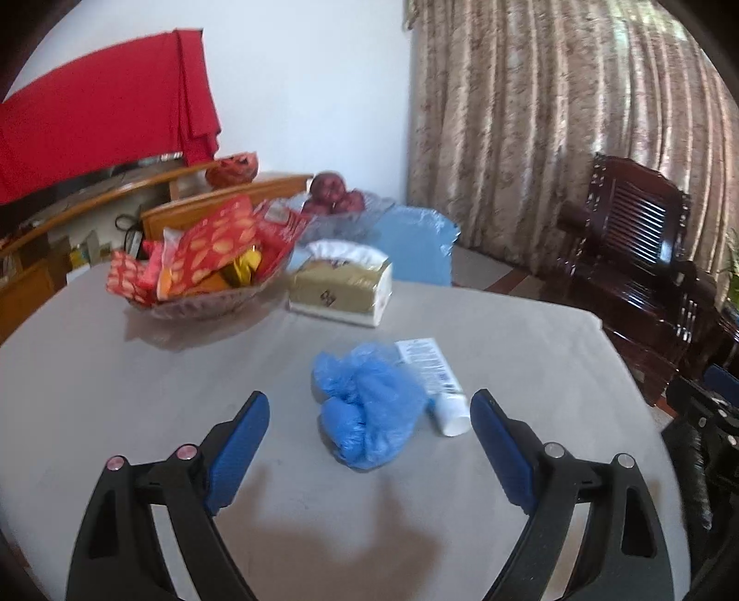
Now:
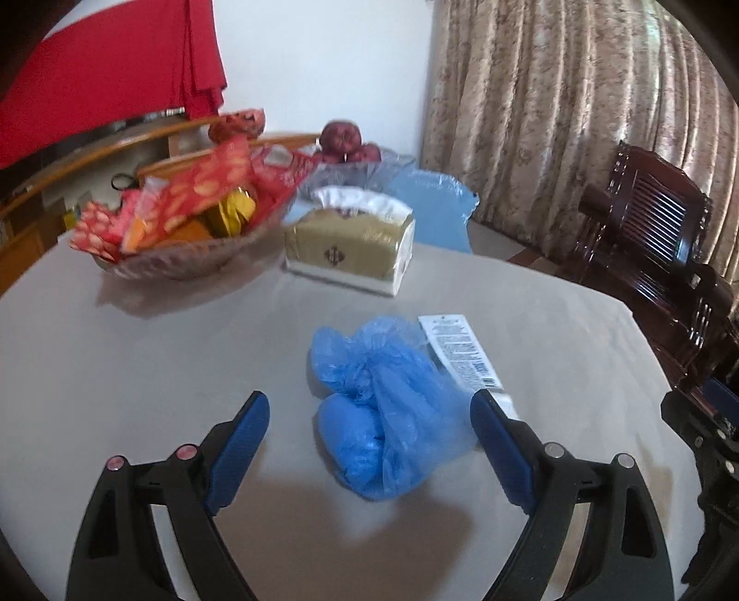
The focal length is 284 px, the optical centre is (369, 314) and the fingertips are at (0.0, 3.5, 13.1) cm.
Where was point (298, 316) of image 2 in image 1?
[301, 346]
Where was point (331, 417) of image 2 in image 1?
[329, 412]
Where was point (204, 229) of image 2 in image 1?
[222, 279]
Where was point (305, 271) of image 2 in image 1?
[305, 310]
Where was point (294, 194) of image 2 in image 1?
[293, 248]
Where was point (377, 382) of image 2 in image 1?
[360, 385]
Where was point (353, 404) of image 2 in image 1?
[344, 402]
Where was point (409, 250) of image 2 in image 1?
[388, 289]
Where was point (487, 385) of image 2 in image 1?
[448, 389]
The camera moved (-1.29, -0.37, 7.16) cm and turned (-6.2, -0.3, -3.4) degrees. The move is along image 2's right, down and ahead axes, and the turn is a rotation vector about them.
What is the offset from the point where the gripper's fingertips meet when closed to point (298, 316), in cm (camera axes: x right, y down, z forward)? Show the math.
In image 1: (301, 346)
Lens distortion: small
Corrected for the turn = (301, 346) rotated by (6.2, 0.3, 3.4) degrees = (302, 311)
Disparity in y = 311 - 316 = -5 px, too small to triangulate
Estimated depth ≈ 24.0 cm
Right of the camera ≈ -6.2 cm
Down from the camera ≈ 0.2 cm
From the fingertips = (right, down, depth) - fingertips = (-6.2, 0.2, 24.0) - (0.0, 3.5, 13.1) = (-6.2, -3.3, 10.9) cm
Between the fingers? no
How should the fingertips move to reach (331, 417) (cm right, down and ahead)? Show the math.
In image 1: (329, 412)
Lens distortion: small
Corrected for the turn = (329, 412) rotated by (6.2, 0.3, 3.4) degrees = (327, 376)
Disparity in y = 376 - 417 = -41 px
Pixels from centre = 376 - 314 = 62 px
Depth = (focal length · move down - pixels from centre · move ahead) / disparity = (284 · (-0.37) - 62 · 7.16) / (-41) = (-105.08 - 443.92) / (-41) = -549 / (-41) = 13.4 cm
Right of the camera ≈ -1.9 cm
Down from the camera ≈ 5.1 cm
From the fingertips = (right, down, depth) - fingertips = (-1.9, 5.1, 13.4) - (0.0, 3.5, 13.1) = (-1.9, 1.6, 0.3) cm
Between the fingers? maybe
